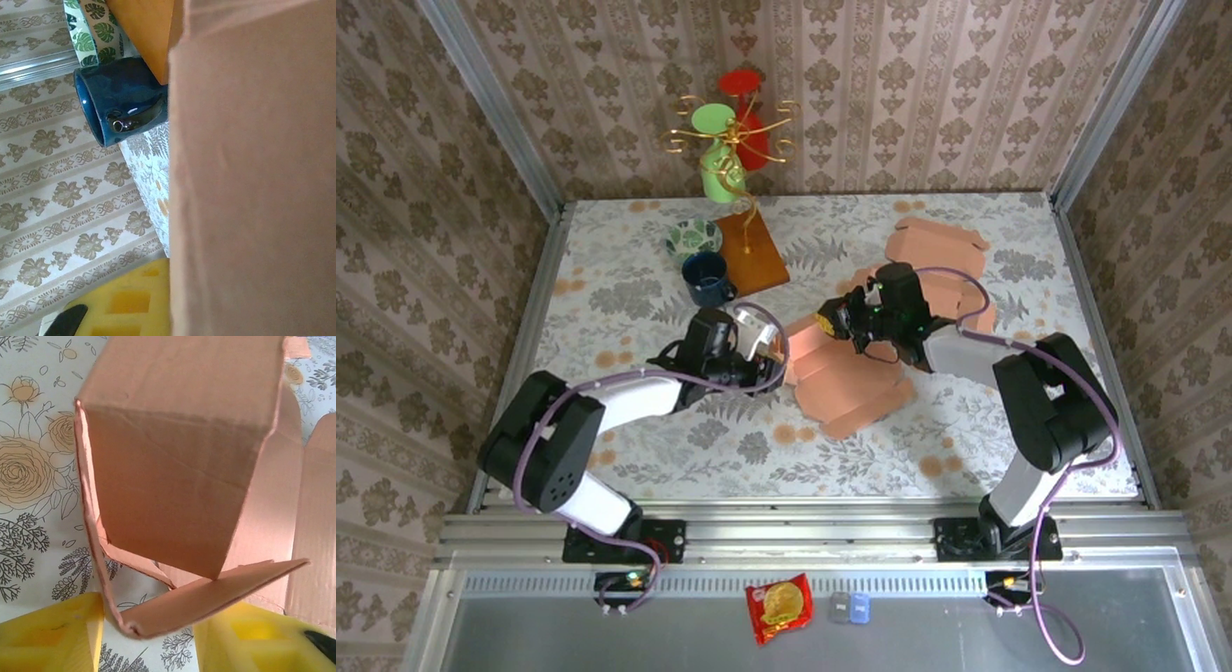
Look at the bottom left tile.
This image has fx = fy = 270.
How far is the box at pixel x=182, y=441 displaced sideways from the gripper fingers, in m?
0.006 metres to the right
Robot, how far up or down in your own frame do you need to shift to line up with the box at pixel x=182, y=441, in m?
0.060 metres up
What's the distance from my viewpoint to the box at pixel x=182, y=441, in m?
0.052 metres
